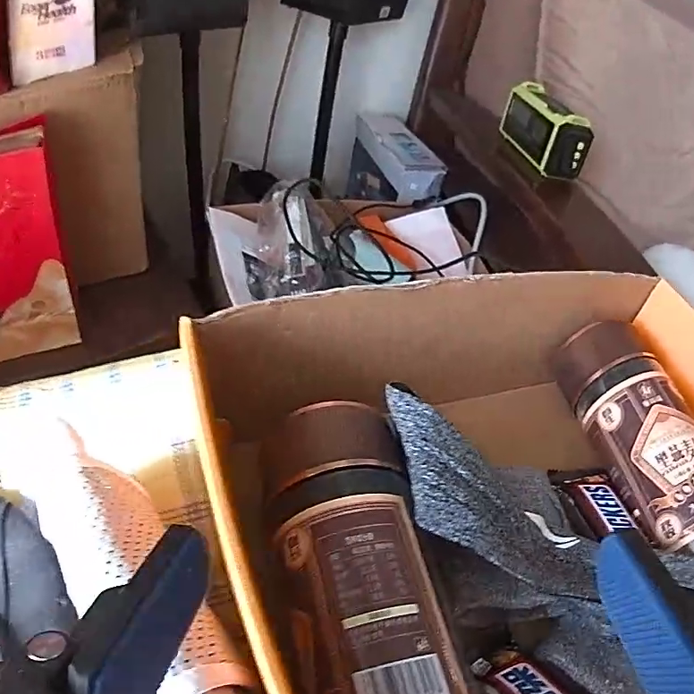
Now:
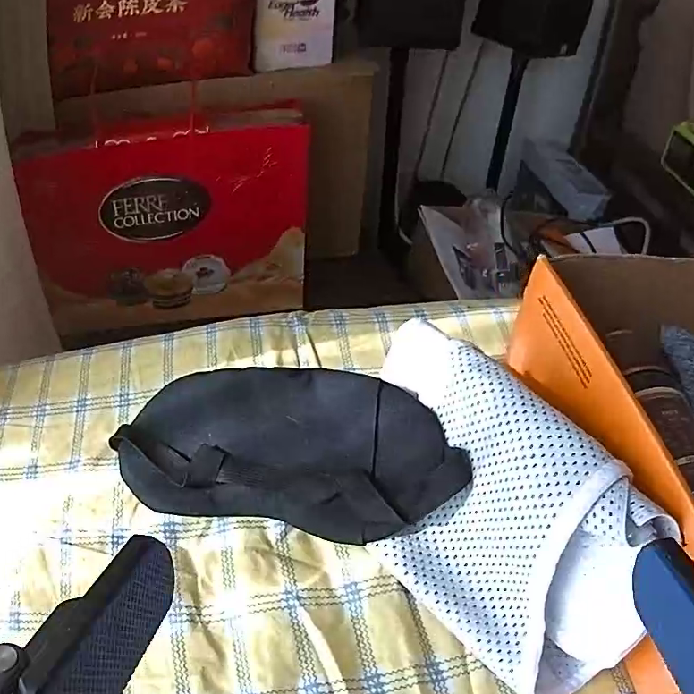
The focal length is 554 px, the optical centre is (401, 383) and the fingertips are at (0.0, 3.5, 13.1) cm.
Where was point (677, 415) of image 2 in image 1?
[371, 541]
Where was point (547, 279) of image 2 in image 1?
[192, 352]
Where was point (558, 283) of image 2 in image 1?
[198, 360]
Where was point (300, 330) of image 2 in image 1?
out of view
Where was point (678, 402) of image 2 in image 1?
[382, 515]
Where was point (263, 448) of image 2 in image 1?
out of view
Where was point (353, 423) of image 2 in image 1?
out of view
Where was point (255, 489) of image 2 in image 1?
out of view
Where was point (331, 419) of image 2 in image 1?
out of view
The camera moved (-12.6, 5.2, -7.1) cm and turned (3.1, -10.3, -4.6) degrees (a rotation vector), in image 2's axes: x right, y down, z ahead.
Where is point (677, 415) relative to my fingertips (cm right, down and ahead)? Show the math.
In image 1: (371, 541)
Lens distortion: too large to triangulate
Depth ≈ 26.5 cm
Right of the camera ≈ 14.5 cm
Down from the camera ≈ 1.7 cm
Offset = (right, down, depth) - fingertips = (14.5, 1.7, 26.5) - (0.0, 3.5, 13.1) = (14.5, -1.8, 13.4) cm
Between the fingers? no
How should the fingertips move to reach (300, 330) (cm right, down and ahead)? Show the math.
In image 1: out of view, so can't triangulate
Depth ≈ 35.7 cm
Right of the camera = (x - centre x) · depth / focal length = (300 - 401) · 35.7 / 554 = -6.5 cm
Down from the camera = (y - centre y) · depth / focal length = (330 - 383) · 35.7 / 554 = -3.4 cm
Offset = (right, down, depth) - fingertips = (-6.5, -3.4, 35.7) - (0.0, 3.5, 13.1) = (-6.5, -6.9, 22.6) cm
Between the fingers? no
